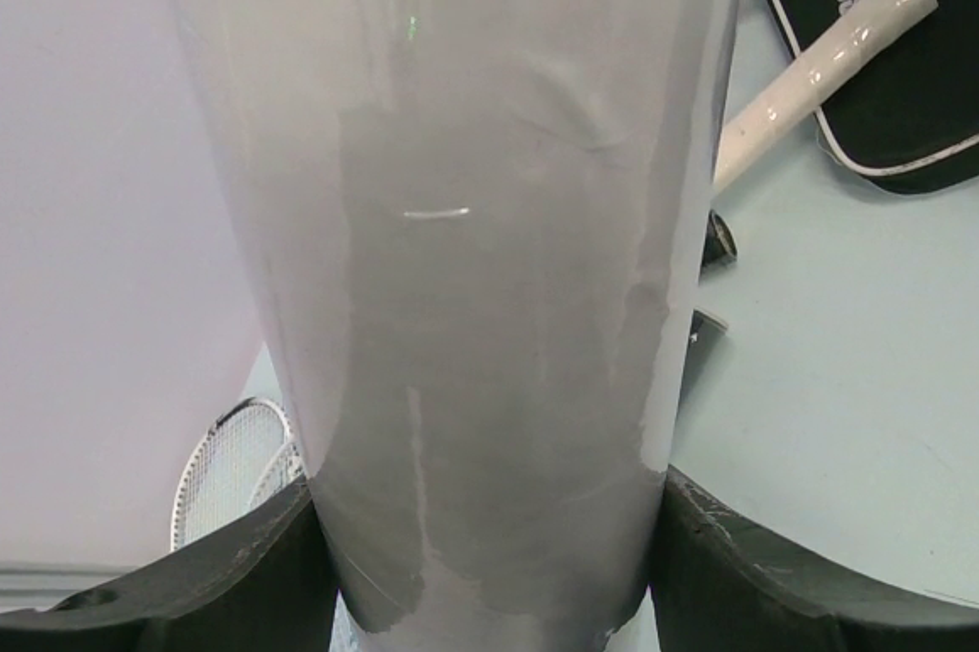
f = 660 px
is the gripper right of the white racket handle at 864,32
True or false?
False
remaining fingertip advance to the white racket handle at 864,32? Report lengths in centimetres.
25.2 cm
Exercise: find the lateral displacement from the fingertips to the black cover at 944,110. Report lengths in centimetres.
20.0 cm to the right
